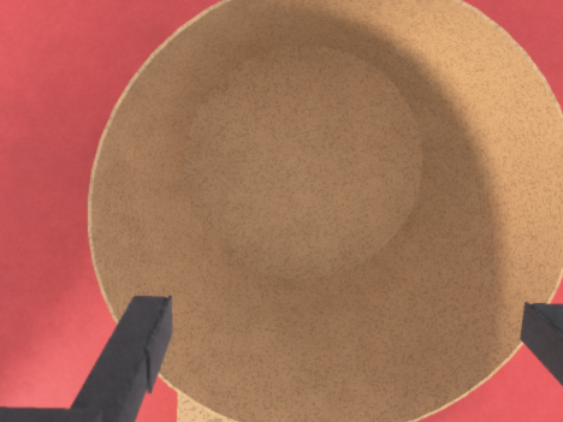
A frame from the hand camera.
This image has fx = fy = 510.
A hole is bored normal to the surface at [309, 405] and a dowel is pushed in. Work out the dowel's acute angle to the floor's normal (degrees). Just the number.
85
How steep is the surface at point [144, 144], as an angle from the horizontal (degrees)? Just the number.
76
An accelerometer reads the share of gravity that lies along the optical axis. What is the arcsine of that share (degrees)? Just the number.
72
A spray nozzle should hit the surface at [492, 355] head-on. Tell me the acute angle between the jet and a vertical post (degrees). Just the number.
88
